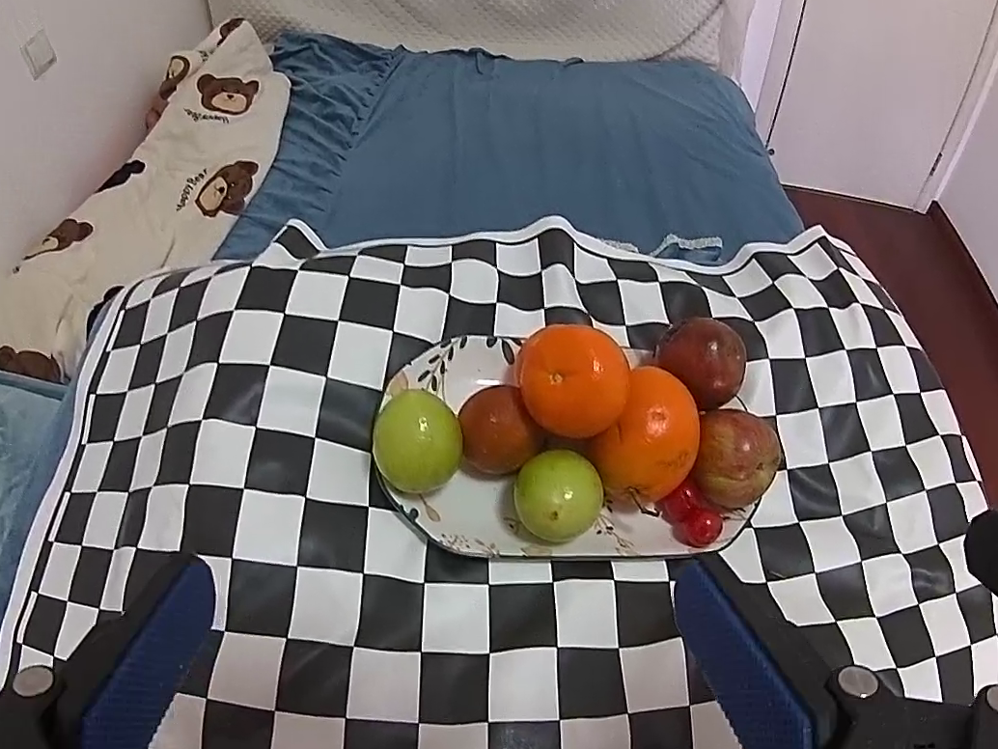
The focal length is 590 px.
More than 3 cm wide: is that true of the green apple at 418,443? Yes
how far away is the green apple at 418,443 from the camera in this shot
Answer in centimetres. Close to 33.2 cm.
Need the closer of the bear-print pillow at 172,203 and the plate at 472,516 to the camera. The closer one is the plate.
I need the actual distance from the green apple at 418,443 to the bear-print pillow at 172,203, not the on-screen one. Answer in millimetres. 987 mm or so.
